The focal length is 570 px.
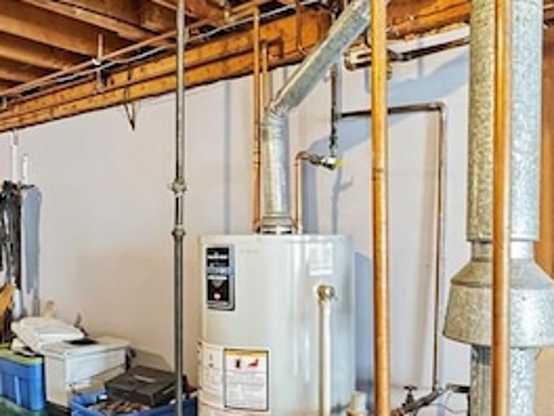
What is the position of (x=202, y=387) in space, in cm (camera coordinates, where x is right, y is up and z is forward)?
(-26, -66, 208)

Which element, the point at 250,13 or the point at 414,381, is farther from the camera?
the point at 250,13

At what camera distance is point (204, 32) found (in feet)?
11.0

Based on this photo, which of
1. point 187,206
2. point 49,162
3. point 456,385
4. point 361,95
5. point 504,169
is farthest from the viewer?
point 49,162

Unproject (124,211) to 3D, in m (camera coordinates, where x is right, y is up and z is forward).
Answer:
(-0.97, -0.03, 3.89)

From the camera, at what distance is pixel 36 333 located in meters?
3.71

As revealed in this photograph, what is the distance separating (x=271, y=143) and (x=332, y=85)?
1.99ft

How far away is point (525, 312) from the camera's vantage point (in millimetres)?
1345

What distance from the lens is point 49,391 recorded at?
136 inches

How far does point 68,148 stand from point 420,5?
2.92 meters

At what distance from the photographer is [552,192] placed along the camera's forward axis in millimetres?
2067

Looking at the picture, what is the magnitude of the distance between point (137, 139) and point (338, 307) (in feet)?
7.41

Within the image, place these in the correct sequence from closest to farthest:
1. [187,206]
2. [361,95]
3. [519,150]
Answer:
[519,150], [361,95], [187,206]

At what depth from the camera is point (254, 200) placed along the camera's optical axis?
2732mm

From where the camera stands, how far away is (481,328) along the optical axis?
138 centimetres

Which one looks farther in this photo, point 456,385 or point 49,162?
point 49,162

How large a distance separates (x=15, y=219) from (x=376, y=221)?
4054 mm

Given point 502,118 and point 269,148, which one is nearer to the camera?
point 502,118

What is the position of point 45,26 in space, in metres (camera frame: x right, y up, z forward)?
(-1.31, 1.04, 3.55)

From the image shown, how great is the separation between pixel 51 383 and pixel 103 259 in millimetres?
902

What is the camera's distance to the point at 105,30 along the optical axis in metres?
3.74

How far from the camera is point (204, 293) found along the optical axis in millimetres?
2102

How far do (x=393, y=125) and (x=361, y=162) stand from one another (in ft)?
0.83
